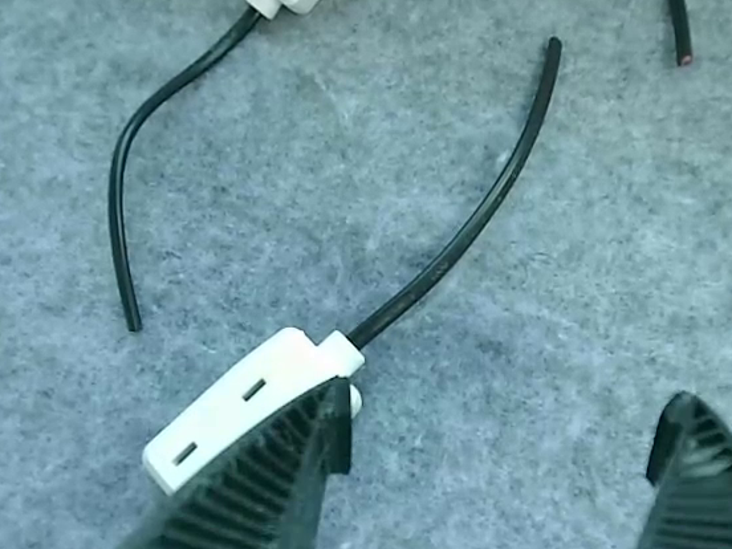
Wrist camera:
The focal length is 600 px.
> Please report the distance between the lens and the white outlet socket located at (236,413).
150 mm
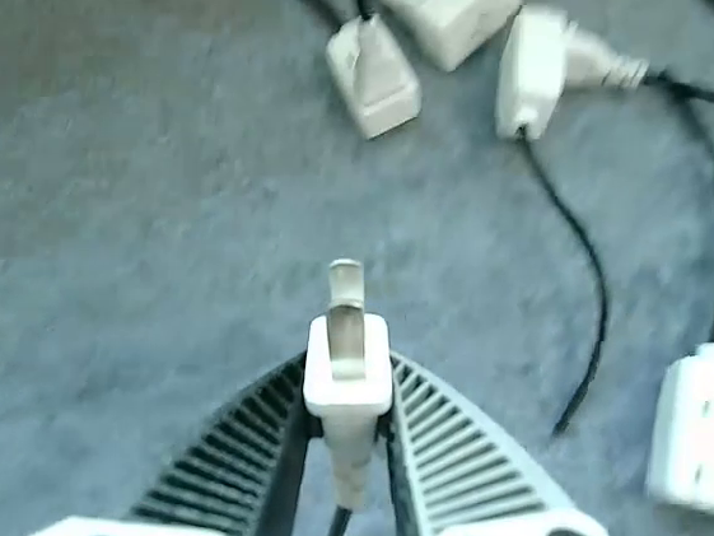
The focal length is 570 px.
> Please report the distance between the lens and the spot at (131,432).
244 mm
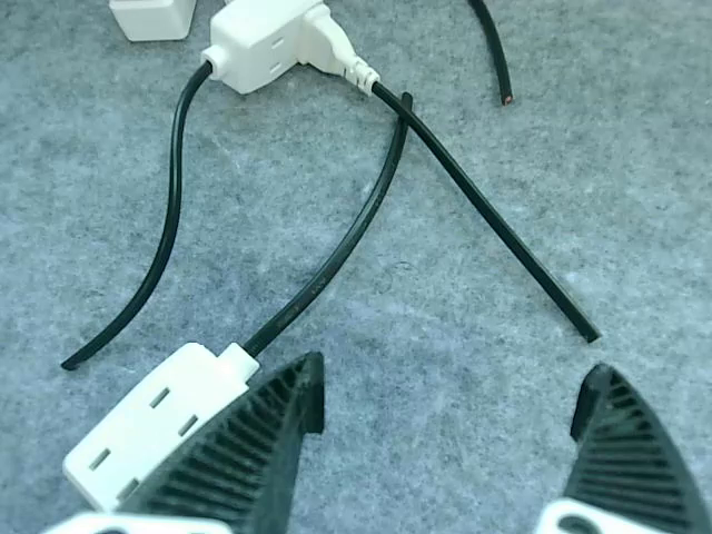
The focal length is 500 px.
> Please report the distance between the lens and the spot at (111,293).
183 mm
